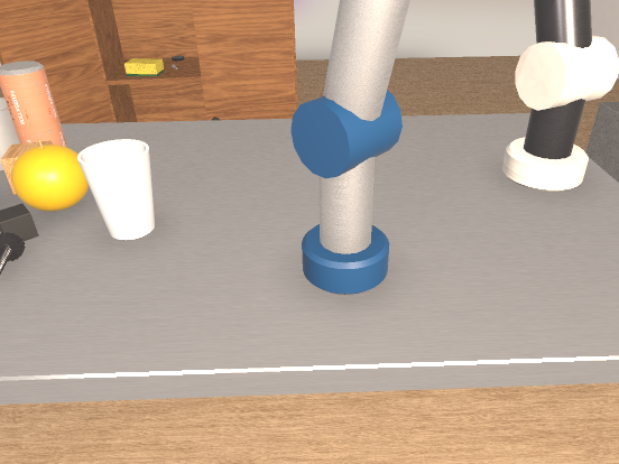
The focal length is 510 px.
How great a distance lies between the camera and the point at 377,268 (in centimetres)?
44.3

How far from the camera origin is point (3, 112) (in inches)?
26.16

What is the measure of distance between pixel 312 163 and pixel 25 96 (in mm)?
429

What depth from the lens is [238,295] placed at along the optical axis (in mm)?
454

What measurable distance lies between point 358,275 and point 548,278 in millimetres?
181

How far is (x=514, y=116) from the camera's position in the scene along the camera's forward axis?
32.43 inches

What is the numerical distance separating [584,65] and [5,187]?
0.697m

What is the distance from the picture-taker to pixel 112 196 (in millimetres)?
501

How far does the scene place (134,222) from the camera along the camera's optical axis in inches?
20.67

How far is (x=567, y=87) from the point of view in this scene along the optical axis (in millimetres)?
532

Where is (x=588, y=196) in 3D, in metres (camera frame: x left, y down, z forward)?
(-0.330, -0.042, 0.589)

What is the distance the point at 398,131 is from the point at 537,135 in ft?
0.904

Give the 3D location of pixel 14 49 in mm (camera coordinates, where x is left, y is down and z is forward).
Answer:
(754, -466, 1307)

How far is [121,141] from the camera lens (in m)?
0.534

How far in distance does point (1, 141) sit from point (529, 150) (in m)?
0.677

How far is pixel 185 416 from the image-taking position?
1.481 m

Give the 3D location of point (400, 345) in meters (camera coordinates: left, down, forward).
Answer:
(-0.072, 0.089, 0.396)
